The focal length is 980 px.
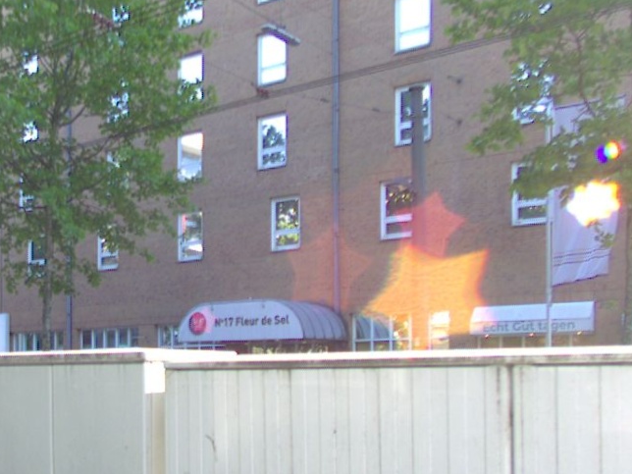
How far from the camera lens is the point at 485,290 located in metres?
30.0

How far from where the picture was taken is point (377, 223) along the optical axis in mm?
31878

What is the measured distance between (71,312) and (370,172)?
13043mm

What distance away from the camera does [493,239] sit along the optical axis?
98.9 feet

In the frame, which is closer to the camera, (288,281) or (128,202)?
(128,202)

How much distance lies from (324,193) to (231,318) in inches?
201

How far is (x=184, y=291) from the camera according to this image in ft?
115

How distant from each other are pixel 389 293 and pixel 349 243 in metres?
2.04

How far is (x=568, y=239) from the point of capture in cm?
2439

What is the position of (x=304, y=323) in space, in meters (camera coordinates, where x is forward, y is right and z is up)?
(29.63, -0.36, -2.46)

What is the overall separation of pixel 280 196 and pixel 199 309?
4.87 meters

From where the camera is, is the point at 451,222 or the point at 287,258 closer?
the point at 451,222

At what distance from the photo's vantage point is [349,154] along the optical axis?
32602 mm

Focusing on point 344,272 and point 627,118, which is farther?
point 344,272

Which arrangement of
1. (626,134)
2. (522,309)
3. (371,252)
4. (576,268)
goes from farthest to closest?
(371,252) > (522,309) > (576,268) > (626,134)

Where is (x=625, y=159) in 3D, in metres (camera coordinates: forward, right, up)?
(14.04, 3.75, 0.88)

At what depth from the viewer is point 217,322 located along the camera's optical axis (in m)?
30.8

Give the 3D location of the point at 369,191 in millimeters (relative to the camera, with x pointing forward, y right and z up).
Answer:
(32078, 1508, 1314)

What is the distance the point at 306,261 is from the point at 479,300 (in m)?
5.69

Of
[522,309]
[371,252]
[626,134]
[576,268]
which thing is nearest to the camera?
[626,134]

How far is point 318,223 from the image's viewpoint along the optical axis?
32806mm

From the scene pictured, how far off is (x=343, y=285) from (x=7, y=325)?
15318mm

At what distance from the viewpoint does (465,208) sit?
30600 mm
